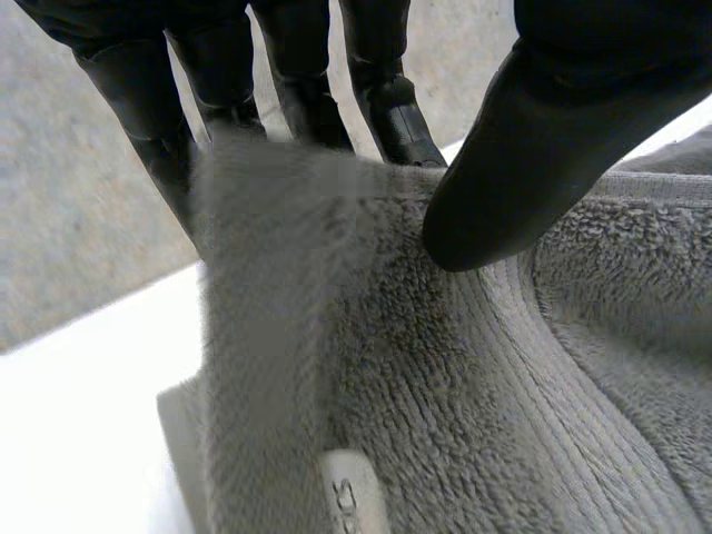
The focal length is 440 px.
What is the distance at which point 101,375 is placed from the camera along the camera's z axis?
405 millimetres

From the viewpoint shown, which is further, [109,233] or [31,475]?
[109,233]

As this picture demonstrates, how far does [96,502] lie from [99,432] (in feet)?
0.237

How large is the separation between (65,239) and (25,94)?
0.522 ft

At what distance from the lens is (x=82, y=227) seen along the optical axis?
1.684 ft

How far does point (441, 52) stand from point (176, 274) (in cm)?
61.7

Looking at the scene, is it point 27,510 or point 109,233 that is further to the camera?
point 109,233

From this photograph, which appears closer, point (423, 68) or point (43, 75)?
point (43, 75)

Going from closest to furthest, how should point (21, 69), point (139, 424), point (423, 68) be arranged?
point (139, 424)
point (21, 69)
point (423, 68)

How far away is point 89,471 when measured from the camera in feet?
0.991

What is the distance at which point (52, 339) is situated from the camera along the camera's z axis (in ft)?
1.615

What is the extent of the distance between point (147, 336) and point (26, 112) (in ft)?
0.907

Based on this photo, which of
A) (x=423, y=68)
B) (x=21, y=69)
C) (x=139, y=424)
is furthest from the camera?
(x=423, y=68)

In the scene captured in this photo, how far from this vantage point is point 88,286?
52.7 centimetres

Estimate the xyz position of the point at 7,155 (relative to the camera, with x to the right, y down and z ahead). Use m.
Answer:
(-0.373, -0.123, 0.462)

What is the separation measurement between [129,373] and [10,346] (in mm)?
206

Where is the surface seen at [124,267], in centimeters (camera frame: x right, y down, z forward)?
(-29.4, -0.4, 54.7)

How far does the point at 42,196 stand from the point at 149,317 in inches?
7.17

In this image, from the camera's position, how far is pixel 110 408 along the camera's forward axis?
0.358m

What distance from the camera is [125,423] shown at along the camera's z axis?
337 mm

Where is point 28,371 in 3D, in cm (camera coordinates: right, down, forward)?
(-33.8, 10.3, 44.5)

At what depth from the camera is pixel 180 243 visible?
0.585 metres

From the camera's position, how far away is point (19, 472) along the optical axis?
319 mm
